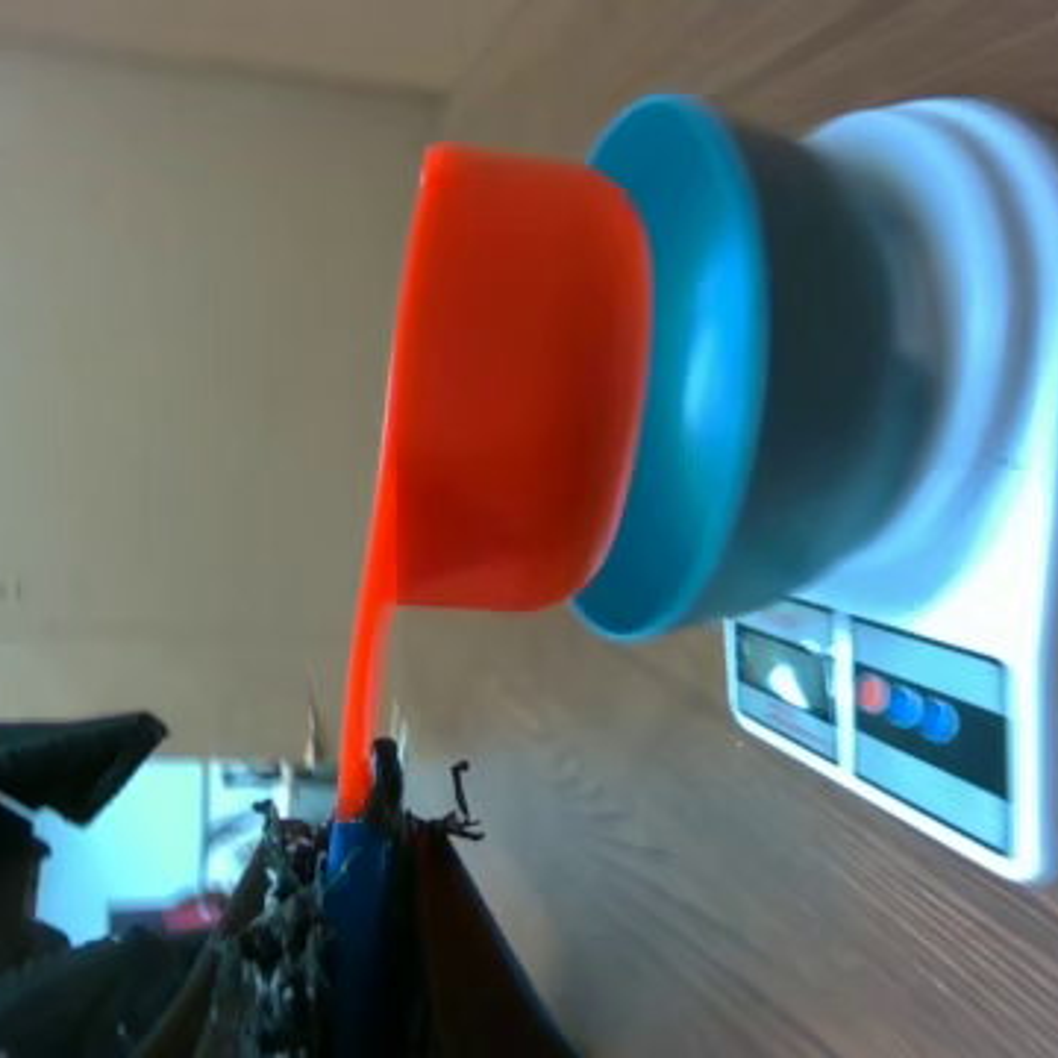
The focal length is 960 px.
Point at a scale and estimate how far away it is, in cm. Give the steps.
Position in the image: (909, 671)
Edges: (890, 812), (956, 101)
Size in pixels = sqrt((956 - 890)**2 + (812 - 101)**2) = 714 px
Real size ~ 21.2 cm
Distance = focal length * real size / size in pixels = 960 * 21.2 / 714 = 28.5 cm
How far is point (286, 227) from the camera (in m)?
1.008
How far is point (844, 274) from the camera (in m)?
0.234
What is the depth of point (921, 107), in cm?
27.8
